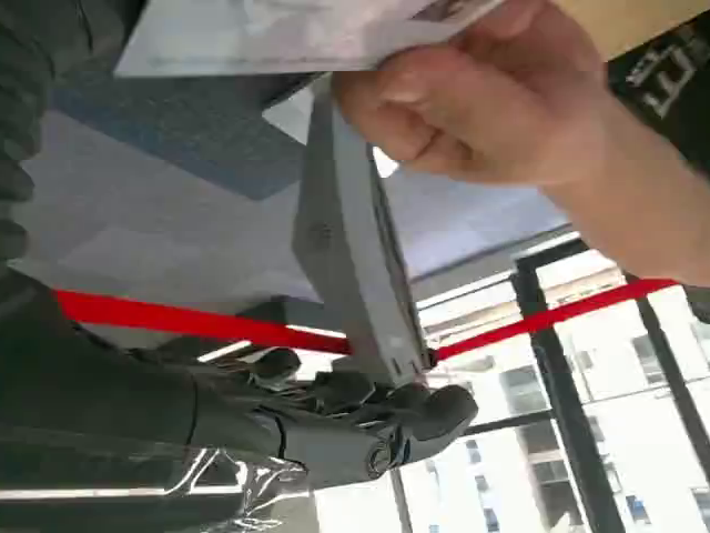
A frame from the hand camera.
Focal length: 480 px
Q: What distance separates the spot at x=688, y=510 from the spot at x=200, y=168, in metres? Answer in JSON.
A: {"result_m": 3.03}
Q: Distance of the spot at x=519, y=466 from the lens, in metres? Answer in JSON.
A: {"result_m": 3.06}
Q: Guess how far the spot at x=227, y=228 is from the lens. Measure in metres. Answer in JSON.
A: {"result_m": 2.29}
